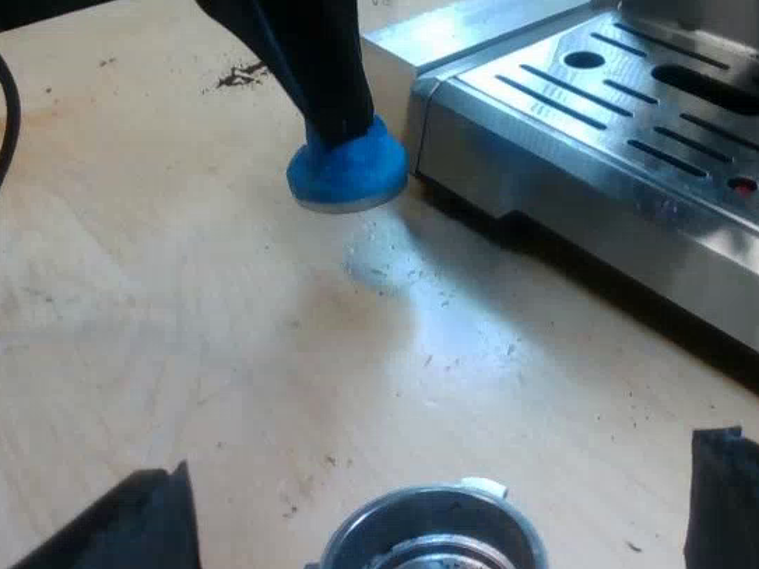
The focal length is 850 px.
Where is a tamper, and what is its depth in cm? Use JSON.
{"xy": [348, 168], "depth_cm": 33.5}
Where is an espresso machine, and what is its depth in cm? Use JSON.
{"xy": [619, 154], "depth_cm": 33.3}
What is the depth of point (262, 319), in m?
0.357
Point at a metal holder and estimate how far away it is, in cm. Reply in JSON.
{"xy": [431, 566], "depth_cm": 25.2}
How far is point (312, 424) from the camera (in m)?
0.312
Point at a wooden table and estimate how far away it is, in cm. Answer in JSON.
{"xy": [130, 322], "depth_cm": 35.9}
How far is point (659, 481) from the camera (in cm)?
28.6
